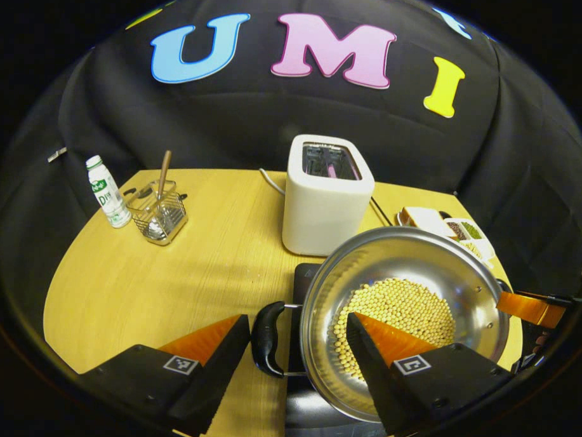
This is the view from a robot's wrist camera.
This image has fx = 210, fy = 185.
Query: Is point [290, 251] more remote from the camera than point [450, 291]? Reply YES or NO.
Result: YES.
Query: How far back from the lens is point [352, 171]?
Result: About 11.8 inches.
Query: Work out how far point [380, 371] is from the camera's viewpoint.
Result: About 2.6 inches.
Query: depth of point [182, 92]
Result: About 18.4 inches.
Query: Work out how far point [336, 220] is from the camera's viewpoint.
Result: About 11.3 inches.
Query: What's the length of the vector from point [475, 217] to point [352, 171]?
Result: About 32.6 inches.
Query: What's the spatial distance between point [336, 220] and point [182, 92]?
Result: About 25.7 inches.
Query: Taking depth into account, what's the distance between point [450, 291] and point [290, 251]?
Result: About 11.1 inches.
